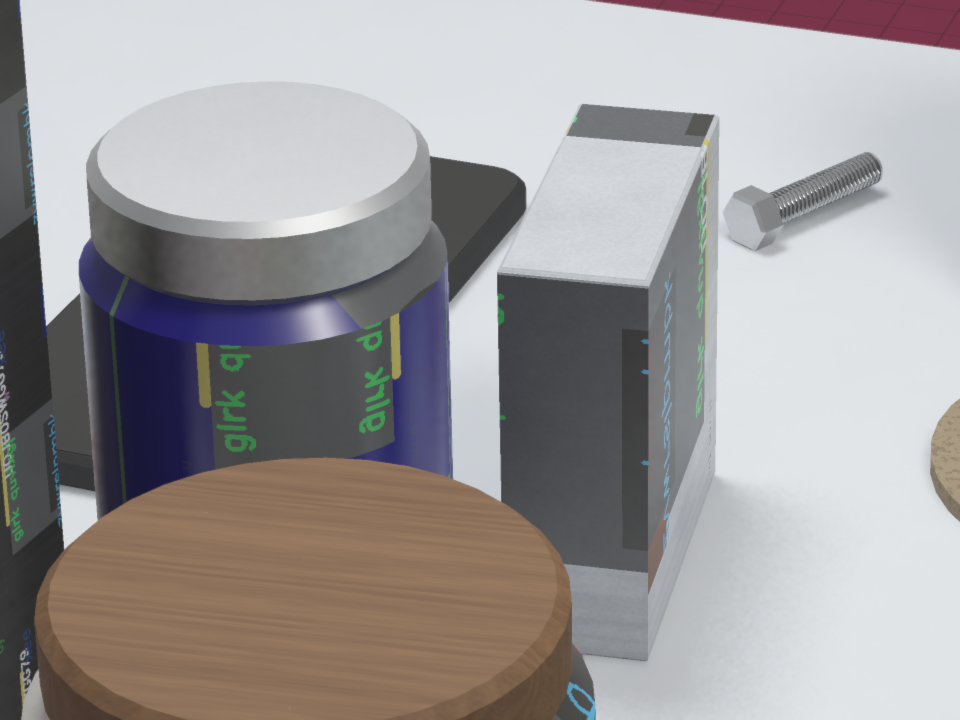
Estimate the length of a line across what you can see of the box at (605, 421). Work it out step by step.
True size ≈ 10.9 cm
Edge pixels: (603, 656), (609, 106)
Size in pixels = sqrt((609 - 603)^2 + (656 - 106)^2) = 550 px
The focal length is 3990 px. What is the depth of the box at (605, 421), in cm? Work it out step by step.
Depth = focal length * true size / size in pixels = 3990 * 10.9 / 550 = 79.1 cm
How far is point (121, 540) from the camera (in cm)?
57.3
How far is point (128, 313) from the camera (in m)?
0.645
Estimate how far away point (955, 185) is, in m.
0.943
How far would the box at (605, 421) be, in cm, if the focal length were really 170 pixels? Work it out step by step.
Depth = focal length * true size / size in pixels = 170 * 10.9 / 550 = 3.4 cm
